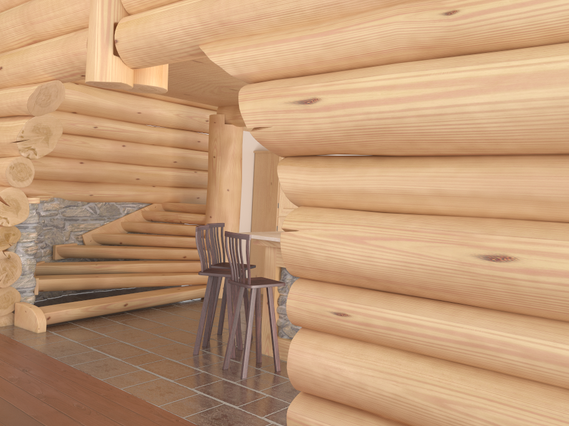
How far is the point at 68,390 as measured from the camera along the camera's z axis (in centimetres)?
459

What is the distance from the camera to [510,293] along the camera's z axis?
8.36ft

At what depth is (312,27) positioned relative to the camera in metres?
3.41

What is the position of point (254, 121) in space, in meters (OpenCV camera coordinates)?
(-0.19, -0.59, 3.56)

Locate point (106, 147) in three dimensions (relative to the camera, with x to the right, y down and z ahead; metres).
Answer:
(-2.77, -1.02, 8.64)

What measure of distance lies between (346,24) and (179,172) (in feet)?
22.7

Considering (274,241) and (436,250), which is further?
(274,241)

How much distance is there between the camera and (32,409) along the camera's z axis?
419 cm

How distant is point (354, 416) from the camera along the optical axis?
10.5 feet

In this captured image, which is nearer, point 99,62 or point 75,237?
point 99,62

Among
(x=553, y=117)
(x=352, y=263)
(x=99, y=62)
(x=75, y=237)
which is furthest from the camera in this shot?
(x=75, y=237)

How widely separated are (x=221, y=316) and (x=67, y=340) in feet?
5.52

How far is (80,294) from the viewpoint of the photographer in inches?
338

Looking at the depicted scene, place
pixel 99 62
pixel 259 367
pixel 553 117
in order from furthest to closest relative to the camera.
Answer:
pixel 259 367
pixel 99 62
pixel 553 117

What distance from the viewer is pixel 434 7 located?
286 cm

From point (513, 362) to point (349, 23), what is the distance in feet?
6.65

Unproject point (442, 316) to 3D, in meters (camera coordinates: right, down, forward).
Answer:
(0.80, 0.52, 2.79)

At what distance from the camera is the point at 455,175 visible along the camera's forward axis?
283 centimetres

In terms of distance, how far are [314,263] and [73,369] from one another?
301cm

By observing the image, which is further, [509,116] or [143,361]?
[143,361]

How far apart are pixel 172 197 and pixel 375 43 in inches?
277

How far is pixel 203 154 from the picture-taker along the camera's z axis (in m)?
10.1

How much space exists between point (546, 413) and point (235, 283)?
126 inches
